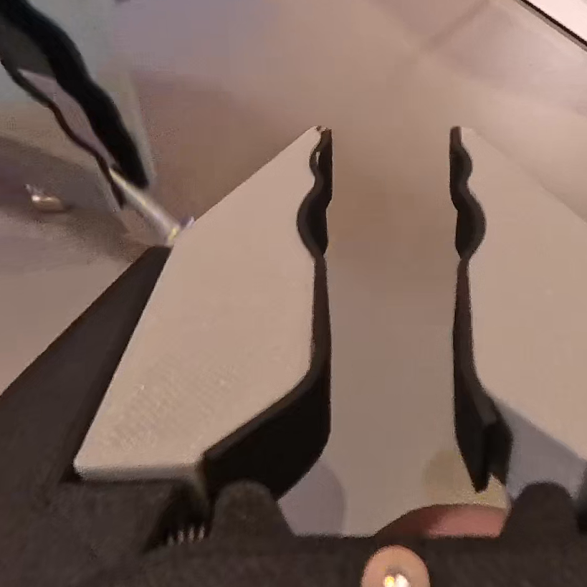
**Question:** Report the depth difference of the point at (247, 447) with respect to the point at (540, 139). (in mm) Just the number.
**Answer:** -204

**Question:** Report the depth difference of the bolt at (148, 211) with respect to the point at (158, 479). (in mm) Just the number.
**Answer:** 140

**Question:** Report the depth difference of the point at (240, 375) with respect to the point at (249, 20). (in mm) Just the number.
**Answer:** -232

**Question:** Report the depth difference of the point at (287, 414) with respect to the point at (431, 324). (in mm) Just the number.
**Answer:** -149

